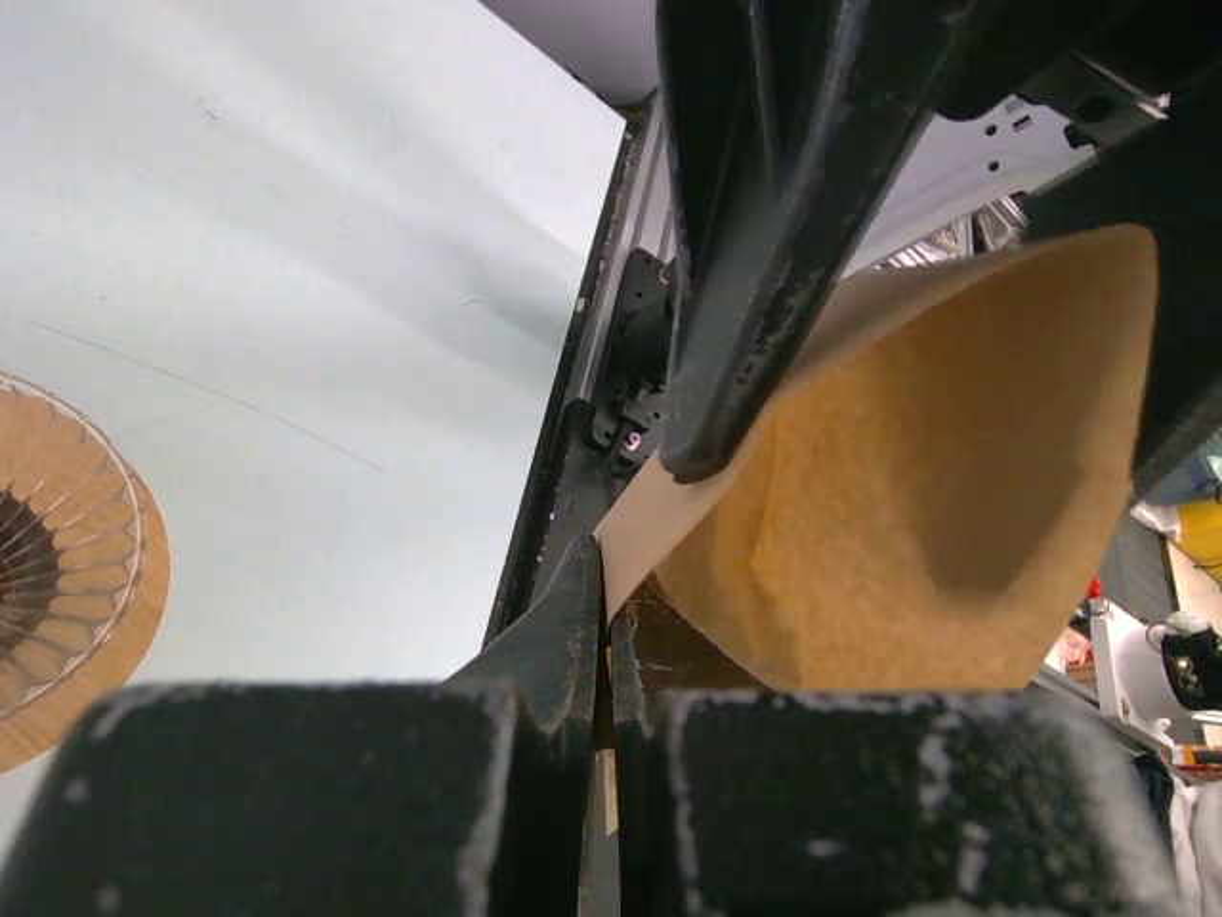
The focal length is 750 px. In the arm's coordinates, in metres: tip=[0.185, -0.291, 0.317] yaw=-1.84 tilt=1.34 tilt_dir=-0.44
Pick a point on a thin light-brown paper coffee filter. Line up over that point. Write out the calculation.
Thin light-brown paper coffee filter: pixel (804, 572)
Where the gripper would land: (608, 552)
Offset right in the picture ≈ 0.020 m
Offset up in the picture ≈ -0.008 m
Picture right, in the arm's axes = (cos(yaw), sin(yaw)) = (cos(-1.84), sin(-1.84)) = (-0.266, -0.964)
Picture up, in the arm's axes = (-sin(yaw), cos(yaw)) = (0.964, -0.266)
Move = offset right * picture right + offset up * picture up = 0.020 * (-0.266, -0.964) + (-0.008) * (0.964, -0.266) = (-0.013, -0.017) m
New position = tip + move = (0.185, -0.291) + (-0.013, -0.017) = (0.172, -0.308) m
Distance to move = sqrt((-0.013)^2 + (-0.017)^2) = 0.021 m
Lined up already (within 0.02 m)? 0.021 >= 0.02, so no
